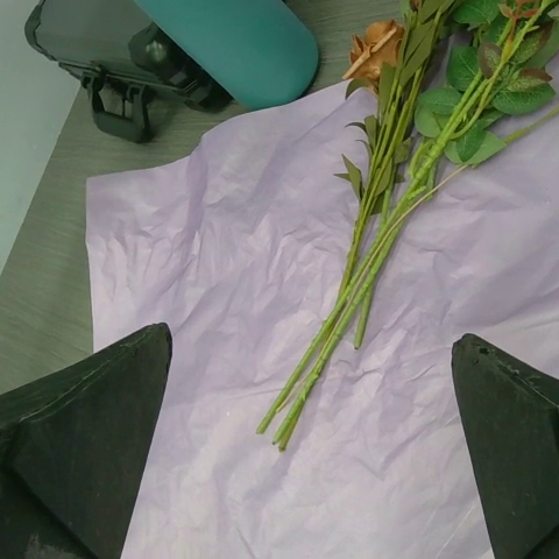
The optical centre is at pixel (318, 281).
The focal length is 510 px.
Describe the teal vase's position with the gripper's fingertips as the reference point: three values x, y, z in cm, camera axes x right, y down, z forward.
(-6.0, -22.4, 27.8)
